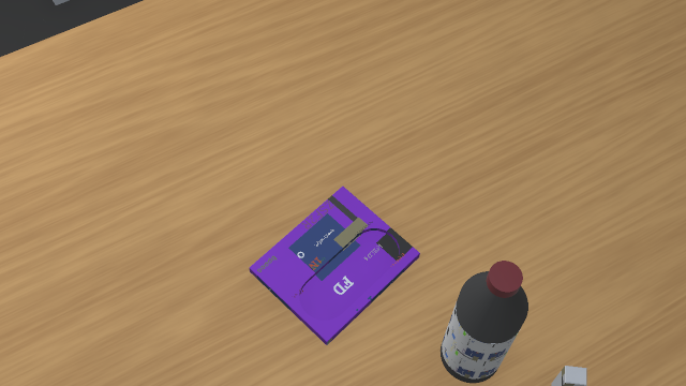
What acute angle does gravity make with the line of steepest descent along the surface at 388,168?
90°

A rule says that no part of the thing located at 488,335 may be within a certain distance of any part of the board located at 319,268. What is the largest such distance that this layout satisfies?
0.082 m

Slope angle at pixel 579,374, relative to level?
0°

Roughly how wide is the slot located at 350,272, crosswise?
0.054 m

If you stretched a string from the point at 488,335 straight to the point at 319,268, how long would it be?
0.238 m

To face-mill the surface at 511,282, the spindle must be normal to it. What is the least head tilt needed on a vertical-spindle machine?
1°

